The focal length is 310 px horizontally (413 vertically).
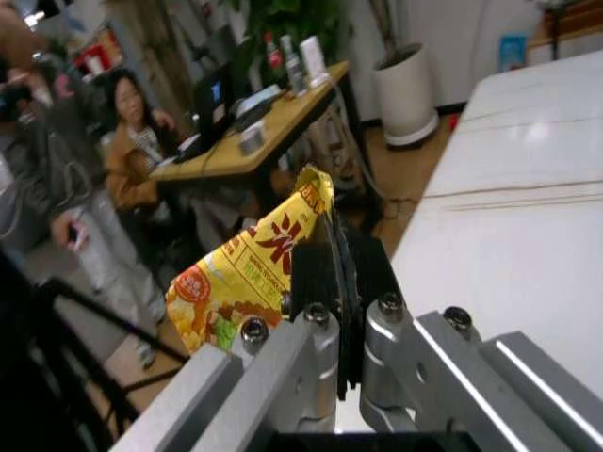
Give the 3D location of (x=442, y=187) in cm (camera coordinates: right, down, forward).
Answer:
(23.5, -4.9, 49.9)

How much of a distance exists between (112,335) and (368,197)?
1913 mm

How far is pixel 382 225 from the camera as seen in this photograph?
1837 millimetres

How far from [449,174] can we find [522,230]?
0.509 feet

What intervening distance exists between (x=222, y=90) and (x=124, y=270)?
1002 mm

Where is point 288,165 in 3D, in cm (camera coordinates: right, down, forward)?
(-9.7, -43.8, 287.2)

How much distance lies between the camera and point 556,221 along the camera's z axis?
36.3 centimetres

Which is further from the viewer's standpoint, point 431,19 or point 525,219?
point 431,19

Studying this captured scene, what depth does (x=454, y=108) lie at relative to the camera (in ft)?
7.520

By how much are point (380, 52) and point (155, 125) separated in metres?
1.805

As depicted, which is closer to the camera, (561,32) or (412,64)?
(561,32)

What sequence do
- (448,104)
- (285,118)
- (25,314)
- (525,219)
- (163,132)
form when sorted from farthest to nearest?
(448,104) > (163,132) > (285,118) > (25,314) > (525,219)

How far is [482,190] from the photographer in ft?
1.487

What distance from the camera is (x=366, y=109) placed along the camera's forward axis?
9.327 feet

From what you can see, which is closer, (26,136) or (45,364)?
(45,364)

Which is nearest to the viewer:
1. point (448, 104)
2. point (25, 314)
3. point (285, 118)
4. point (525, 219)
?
point (525, 219)

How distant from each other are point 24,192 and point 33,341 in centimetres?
122.6

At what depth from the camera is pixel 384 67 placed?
2292 millimetres

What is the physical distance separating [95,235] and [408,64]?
2.080m

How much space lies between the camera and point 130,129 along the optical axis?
1807 millimetres

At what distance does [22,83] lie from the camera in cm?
150.1

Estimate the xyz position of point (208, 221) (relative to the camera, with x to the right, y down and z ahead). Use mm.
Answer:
(-555, -26, 1870)

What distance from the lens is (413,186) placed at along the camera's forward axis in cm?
195.5
